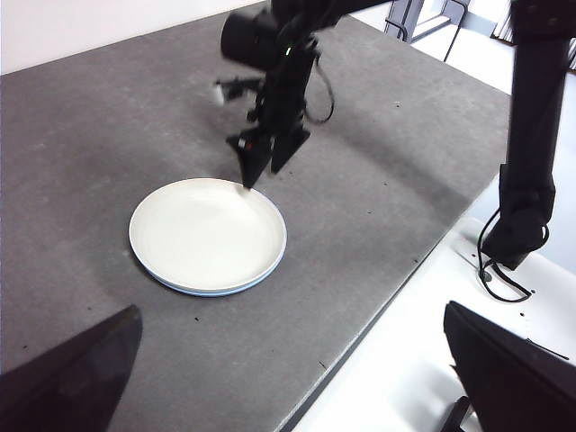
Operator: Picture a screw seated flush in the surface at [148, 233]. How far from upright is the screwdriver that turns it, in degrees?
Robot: approx. 24 deg
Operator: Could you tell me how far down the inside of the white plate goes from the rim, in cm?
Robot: approx. 1.9 cm
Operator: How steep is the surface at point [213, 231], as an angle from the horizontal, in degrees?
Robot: approx. 5 deg
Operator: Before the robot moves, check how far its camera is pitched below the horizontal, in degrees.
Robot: approx. 48 deg
